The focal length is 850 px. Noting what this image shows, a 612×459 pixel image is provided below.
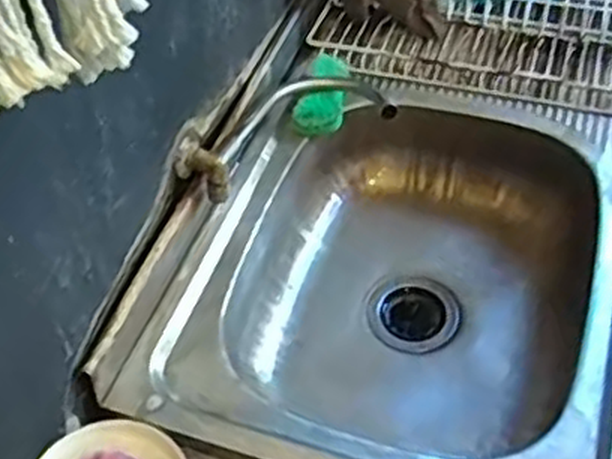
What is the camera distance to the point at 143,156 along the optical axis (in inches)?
32.64

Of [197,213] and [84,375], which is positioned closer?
[84,375]

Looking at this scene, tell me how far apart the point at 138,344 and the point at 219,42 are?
34.4 centimetres

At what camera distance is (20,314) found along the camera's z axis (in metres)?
0.684

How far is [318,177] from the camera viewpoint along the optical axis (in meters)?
1.140

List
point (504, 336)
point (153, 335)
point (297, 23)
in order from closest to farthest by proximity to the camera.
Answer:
point (153, 335) < point (504, 336) < point (297, 23)

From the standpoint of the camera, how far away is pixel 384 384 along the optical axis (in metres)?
0.996

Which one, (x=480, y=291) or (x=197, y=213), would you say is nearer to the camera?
(x=197, y=213)

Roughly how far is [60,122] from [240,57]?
0.376m

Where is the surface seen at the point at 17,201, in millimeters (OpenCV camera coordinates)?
(-221, -22, 643)

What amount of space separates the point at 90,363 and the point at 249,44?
1.454 ft

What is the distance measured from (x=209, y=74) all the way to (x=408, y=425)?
0.452 metres

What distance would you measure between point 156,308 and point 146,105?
8.67 inches

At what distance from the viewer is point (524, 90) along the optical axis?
42.75 inches

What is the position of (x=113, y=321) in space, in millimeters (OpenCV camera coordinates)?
(-187, 89, 826)

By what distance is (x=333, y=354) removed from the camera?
3.335 ft

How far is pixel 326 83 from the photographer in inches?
41.77

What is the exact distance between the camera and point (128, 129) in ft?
2.550

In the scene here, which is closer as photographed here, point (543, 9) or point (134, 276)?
point (134, 276)

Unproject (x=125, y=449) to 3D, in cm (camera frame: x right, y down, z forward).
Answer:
(-16.3, 19.6, 77.4)

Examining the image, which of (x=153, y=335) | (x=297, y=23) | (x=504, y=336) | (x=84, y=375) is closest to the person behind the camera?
(x=84, y=375)

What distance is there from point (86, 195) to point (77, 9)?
222mm

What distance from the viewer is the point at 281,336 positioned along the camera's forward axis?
1.018m
